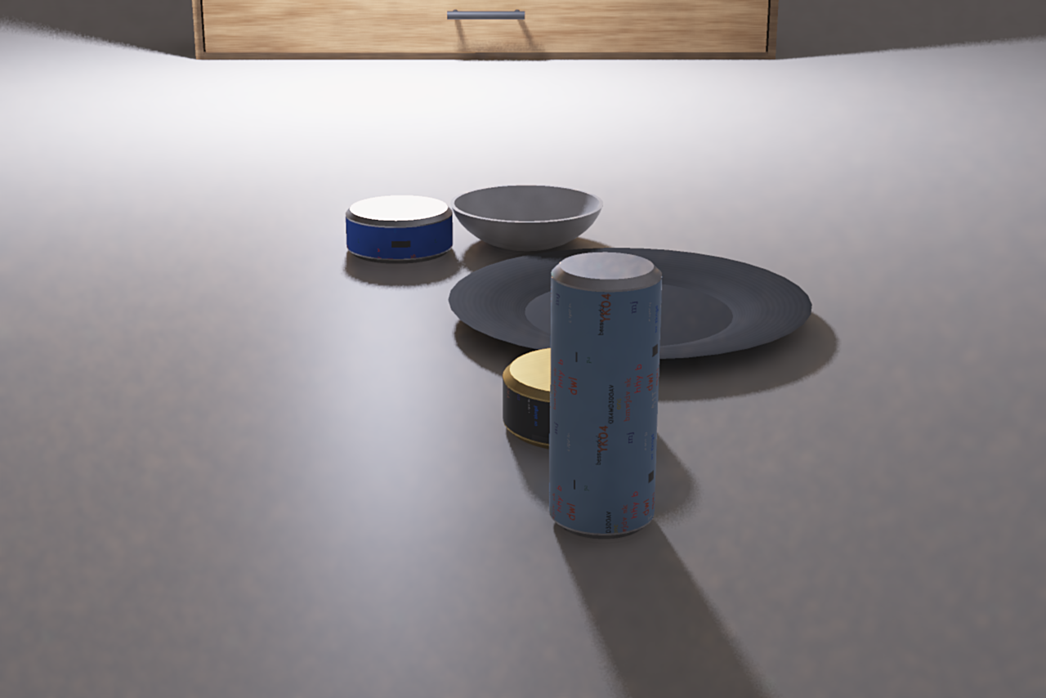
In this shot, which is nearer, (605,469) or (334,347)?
(605,469)

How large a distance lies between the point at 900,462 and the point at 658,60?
1342mm

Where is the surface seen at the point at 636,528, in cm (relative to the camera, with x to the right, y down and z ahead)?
(5.6, 8.8, 78.0)

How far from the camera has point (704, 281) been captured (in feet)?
3.800

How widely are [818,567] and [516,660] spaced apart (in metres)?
0.167

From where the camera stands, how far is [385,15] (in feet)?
6.906

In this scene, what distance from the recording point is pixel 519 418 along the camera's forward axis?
888 millimetres

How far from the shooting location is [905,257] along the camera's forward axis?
1248 mm

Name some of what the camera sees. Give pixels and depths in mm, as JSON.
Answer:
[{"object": "bowl", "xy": [526, 209], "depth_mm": 1327}, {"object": "plate", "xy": [691, 301], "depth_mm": 1127}]

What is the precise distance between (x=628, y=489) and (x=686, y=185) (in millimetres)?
742

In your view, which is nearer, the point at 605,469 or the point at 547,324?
the point at 605,469

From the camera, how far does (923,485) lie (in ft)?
2.757

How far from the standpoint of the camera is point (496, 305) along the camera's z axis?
1.097 meters

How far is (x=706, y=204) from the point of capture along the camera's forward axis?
55.21 inches

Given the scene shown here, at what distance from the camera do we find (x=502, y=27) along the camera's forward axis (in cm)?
211.3

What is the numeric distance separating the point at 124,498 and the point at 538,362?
246 millimetres

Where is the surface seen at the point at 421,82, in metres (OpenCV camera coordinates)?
(-0.127, -0.332, 1.972)

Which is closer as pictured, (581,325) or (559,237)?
(581,325)
